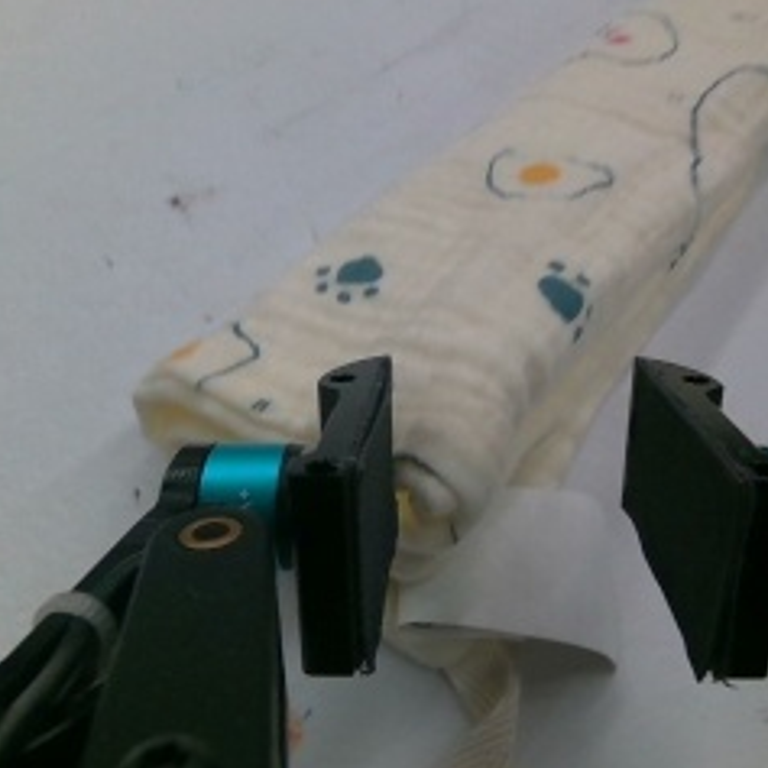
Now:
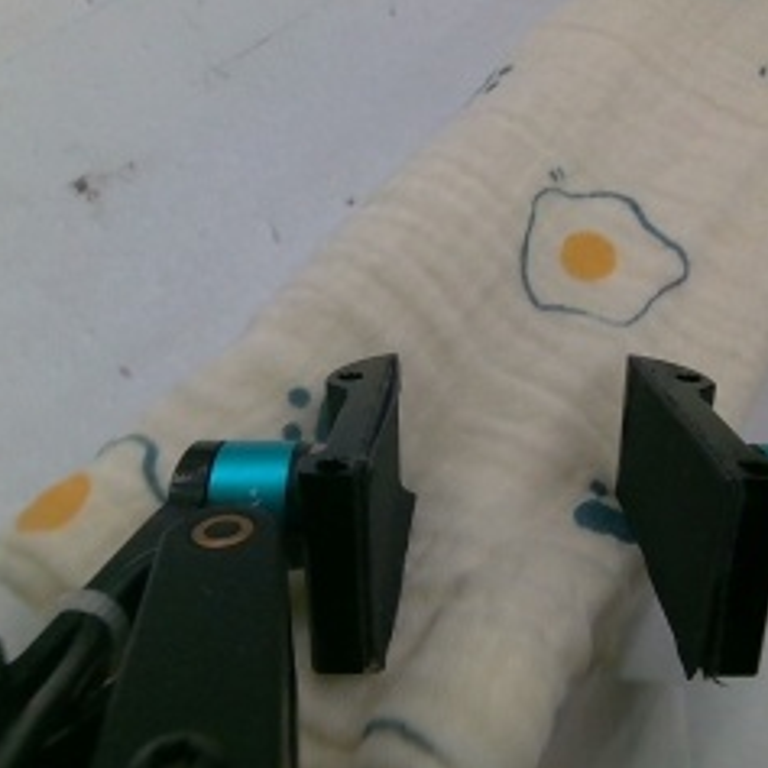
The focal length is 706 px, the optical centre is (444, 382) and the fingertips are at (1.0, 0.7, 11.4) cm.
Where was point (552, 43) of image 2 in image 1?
[511, 109]
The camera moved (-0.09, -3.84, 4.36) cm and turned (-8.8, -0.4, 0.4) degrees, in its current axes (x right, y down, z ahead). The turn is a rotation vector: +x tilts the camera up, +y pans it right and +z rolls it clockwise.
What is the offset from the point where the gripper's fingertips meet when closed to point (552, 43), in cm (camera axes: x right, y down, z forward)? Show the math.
Match in image 1: (511, 109)
Lens distortion: small
With the camera's turn undone = (511, 109) rotated by (8.8, 0.4, -0.4) degrees = (519, -25)
Disparity in y = -25 − 43 = -68 px
Pixels from centre = -25 − 382 = -407 px
Depth = (focal length × move down − pixels from centre × move ahead) ÷ disparity = (706 × (-3.84) − (-407) × 4.36) ÷ (-68) = (-2711.04 − (-1774.52)) ÷ (-68) = -936.52 ÷ (-68) = 13.8 cm
Right of the camera = (x − centre x) × depth ÷ focal length = (552 − 444) × 13.8 ÷ 706 = 2.1 cm
Down from the camera = (y − centre y) × depth ÷ focal length = (43 − 382) × 13.8 ÷ 706 = -6.6 cm
Offset = (right, down, depth) − fingertips = (2.1, -6.6, 13.8) − (1.0, 0.7, 11.4) = (1.1, -7.3, 2.4) cm
Between the fingers? no
